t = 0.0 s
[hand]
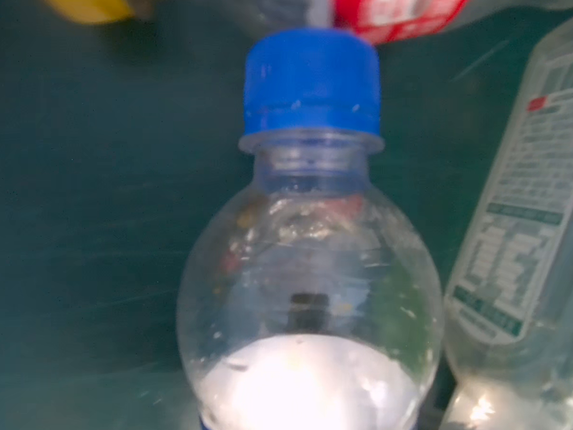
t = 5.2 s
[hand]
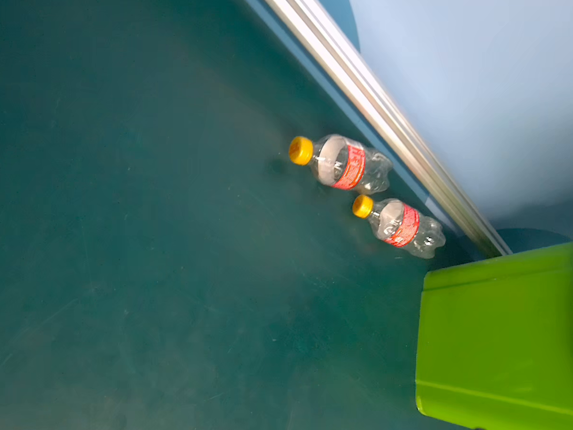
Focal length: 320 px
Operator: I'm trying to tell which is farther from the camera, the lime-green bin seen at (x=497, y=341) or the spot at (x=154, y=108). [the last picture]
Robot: I think the lime-green bin seen at (x=497, y=341).
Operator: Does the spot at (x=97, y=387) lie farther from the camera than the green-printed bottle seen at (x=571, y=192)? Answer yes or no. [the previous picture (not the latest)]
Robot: yes
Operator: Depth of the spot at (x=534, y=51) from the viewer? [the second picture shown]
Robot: The camera is 14.2 inches from the spot at (x=534, y=51).
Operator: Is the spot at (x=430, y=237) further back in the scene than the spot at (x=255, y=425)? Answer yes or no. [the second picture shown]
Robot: yes
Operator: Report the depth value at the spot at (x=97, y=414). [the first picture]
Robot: It's roughly 4.2 inches from the lens.
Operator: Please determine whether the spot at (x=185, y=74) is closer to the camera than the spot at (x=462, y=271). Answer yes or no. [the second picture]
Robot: yes
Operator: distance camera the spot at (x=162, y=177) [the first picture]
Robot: Close to 4.1 inches.
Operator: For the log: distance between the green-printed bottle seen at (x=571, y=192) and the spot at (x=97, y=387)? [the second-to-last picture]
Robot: They're about 5.8 inches apart.
